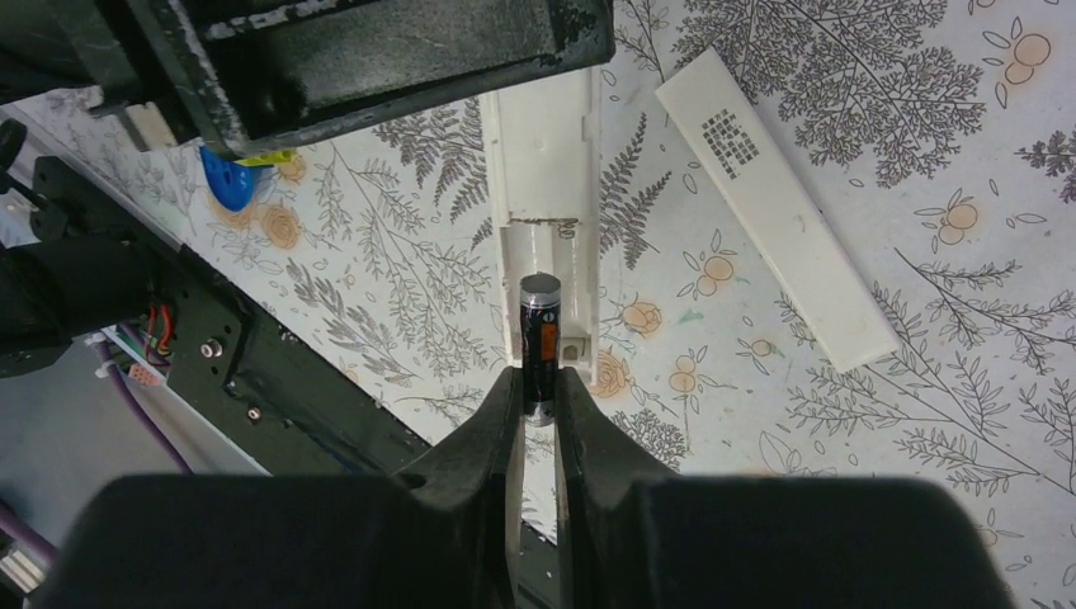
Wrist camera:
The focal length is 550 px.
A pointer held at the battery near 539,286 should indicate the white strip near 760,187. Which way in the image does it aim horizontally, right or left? right
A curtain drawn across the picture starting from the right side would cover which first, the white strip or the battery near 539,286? the white strip
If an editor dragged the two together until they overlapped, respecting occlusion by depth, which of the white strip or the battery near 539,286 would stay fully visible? the battery
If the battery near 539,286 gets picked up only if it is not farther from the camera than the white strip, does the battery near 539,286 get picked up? yes
